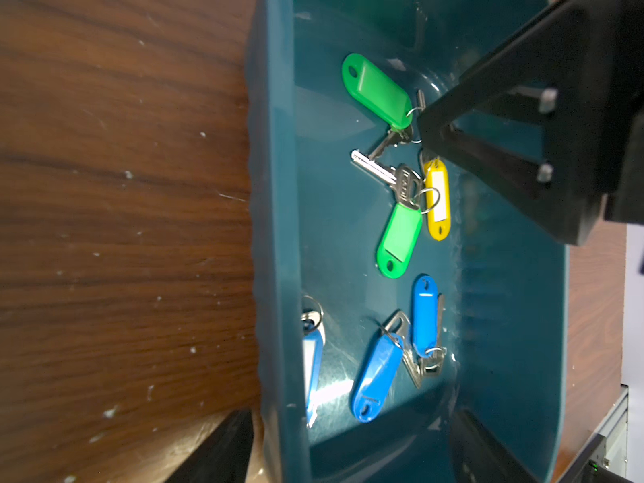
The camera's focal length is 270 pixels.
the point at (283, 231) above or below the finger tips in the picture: above
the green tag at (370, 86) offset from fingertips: right: 1 inch, up: 4 inches, forward: 4 inches
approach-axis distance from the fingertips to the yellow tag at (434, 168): 5 inches
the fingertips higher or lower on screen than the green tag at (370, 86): lower
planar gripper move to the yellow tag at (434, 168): right: 2 inches, up: 2 inches
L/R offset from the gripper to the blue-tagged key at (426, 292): right: 2 inches
